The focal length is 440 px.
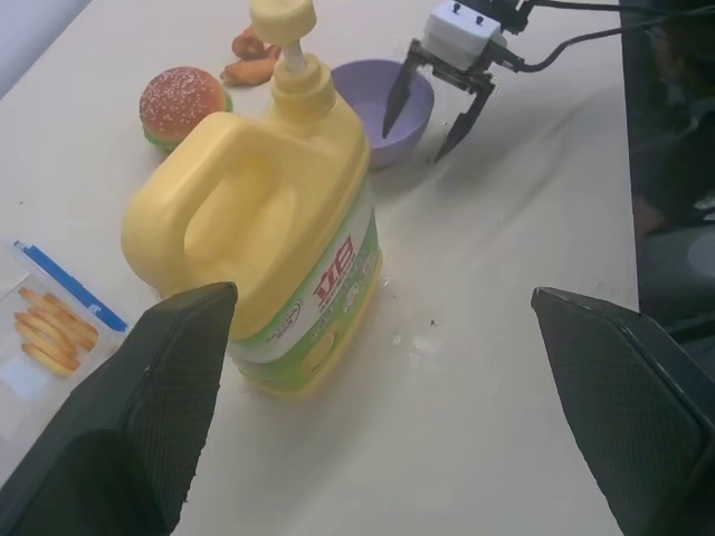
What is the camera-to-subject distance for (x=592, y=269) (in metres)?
0.330

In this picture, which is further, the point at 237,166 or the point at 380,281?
the point at 380,281

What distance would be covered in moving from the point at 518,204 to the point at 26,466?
1.230 feet

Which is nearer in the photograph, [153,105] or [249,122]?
[249,122]

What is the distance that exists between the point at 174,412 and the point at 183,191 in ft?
0.381

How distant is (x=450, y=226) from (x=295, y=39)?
0.730ft

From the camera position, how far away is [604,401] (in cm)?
7.5

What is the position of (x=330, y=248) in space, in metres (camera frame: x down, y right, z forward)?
(-0.011, -0.014, 0.231)

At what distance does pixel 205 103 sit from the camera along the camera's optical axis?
419 millimetres

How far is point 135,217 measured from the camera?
0.536 feet

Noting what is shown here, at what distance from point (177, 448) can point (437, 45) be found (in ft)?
1.072

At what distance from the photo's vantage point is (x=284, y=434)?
11.96 inches

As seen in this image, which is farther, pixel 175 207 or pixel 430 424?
pixel 430 424

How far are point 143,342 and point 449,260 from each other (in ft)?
1.013

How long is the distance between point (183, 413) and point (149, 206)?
0.374ft

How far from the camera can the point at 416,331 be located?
331mm

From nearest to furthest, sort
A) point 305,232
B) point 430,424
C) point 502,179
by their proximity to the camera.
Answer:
point 305,232 → point 430,424 → point 502,179

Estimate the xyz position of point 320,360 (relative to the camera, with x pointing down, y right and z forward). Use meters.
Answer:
(0.059, -0.024, 0.285)

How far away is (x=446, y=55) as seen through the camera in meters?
0.323

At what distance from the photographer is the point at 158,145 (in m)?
0.432

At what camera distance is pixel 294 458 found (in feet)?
0.970

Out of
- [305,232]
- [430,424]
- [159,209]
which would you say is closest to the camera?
[159,209]

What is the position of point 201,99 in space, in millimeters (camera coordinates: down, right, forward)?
(-162, -149, 418)
